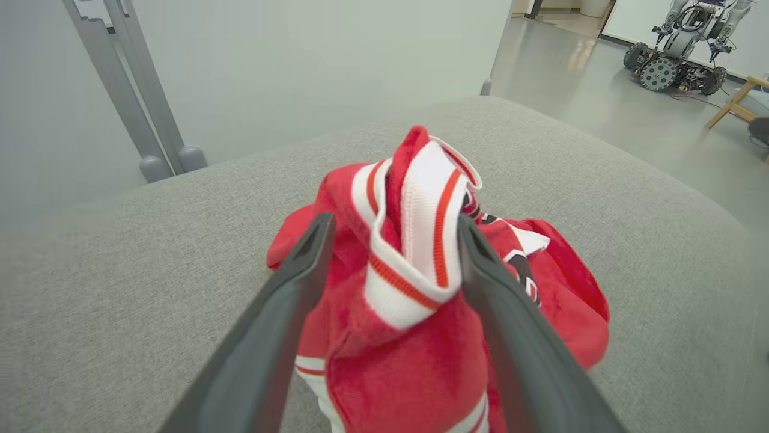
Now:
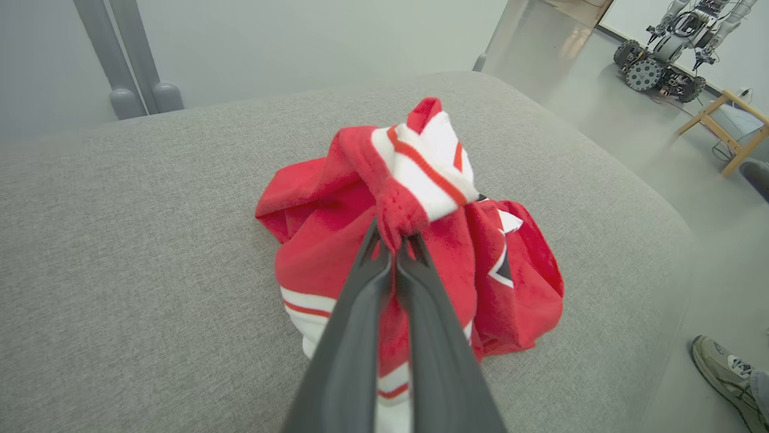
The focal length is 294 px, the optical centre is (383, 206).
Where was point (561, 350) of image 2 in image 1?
[617, 383]
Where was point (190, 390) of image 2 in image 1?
out of view
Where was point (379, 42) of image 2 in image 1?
[384, 83]
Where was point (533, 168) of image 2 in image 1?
[555, 182]
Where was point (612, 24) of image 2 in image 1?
[615, 31]
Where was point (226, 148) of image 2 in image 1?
[239, 199]
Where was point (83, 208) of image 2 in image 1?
[104, 272]
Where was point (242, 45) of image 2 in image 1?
[256, 103]
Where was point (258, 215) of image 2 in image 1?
[268, 265]
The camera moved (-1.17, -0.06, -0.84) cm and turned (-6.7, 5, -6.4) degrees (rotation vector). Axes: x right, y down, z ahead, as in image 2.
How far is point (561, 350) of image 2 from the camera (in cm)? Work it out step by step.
Match in image 1: (617, 383)
Lens distortion: too large to triangulate
Depth by eye: about 23.6 cm
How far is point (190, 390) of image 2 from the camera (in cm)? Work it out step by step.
Match in image 1: out of view, so can't triangulate
Depth by eye: about 15.4 cm
